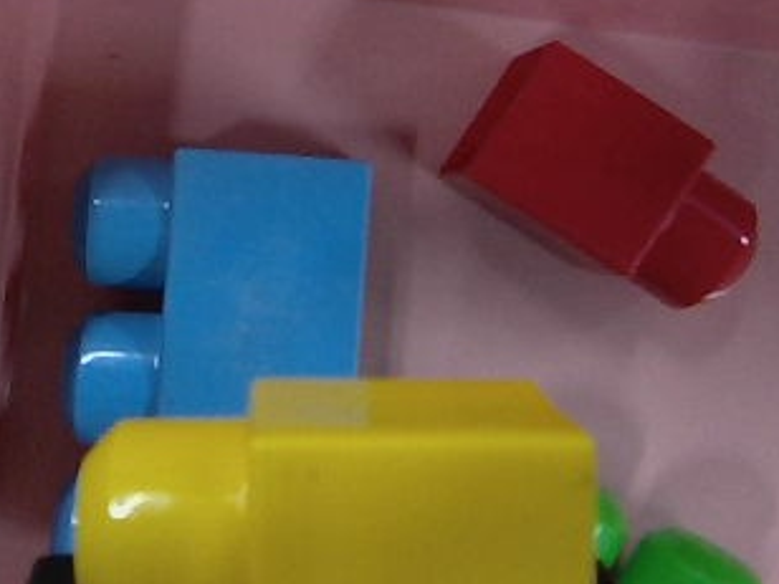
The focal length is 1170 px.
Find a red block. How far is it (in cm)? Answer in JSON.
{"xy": [570, 152], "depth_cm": 22.9}
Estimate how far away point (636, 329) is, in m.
0.26
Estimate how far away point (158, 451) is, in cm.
14.7
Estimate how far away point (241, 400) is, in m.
0.23
